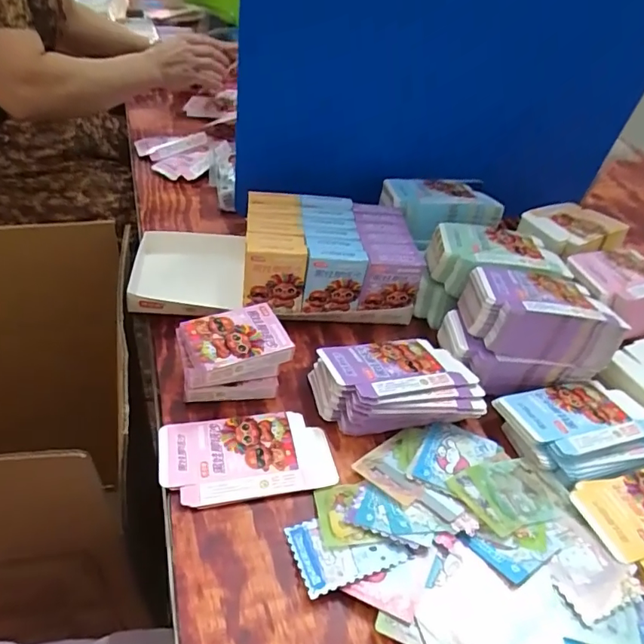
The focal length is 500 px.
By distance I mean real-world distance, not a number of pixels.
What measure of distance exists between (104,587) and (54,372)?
0.952 ft

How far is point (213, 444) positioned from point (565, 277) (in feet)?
1.402

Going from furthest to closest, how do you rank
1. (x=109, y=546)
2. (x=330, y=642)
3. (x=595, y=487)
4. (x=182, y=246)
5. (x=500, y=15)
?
(x=182, y=246) > (x=109, y=546) > (x=500, y=15) > (x=595, y=487) > (x=330, y=642)

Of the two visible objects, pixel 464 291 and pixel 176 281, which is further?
pixel 176 281

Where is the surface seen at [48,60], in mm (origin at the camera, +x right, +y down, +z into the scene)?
(-348, -333, 640)

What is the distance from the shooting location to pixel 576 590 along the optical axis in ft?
1.225

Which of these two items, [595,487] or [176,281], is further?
[176,281]

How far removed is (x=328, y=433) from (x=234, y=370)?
0.112m

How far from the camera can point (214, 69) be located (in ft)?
2.899

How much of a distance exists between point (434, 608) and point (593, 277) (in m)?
0.414

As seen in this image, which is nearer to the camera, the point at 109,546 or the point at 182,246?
the point at 109,546

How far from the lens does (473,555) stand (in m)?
0.392

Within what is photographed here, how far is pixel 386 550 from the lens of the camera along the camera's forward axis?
0.393 m

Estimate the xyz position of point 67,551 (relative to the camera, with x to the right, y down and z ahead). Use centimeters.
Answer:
(-27.2, 24.5, 53.6)

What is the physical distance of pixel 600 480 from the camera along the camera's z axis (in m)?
0.451

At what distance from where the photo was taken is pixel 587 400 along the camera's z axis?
51.8 centimetres

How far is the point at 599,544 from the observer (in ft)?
1.336

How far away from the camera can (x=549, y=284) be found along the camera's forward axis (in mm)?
550

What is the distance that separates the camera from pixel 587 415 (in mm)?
502

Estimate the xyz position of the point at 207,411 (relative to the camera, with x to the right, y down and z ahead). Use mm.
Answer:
(-112, 87, 490)

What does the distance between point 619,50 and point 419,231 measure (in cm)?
35.0

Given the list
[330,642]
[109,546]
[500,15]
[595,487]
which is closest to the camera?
[330,642]

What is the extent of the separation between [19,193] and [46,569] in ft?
1.810
